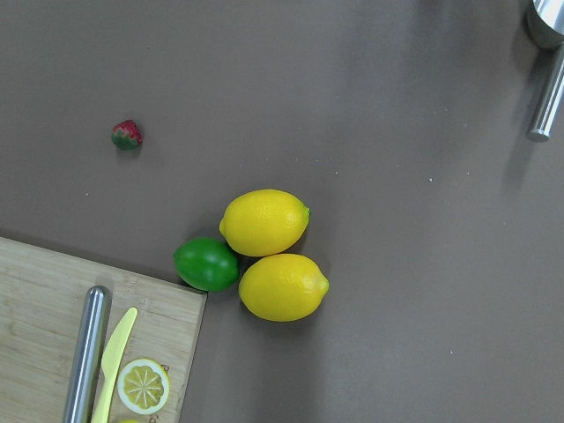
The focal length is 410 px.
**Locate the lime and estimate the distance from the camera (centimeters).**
(204, 263), 40.7 centimeters

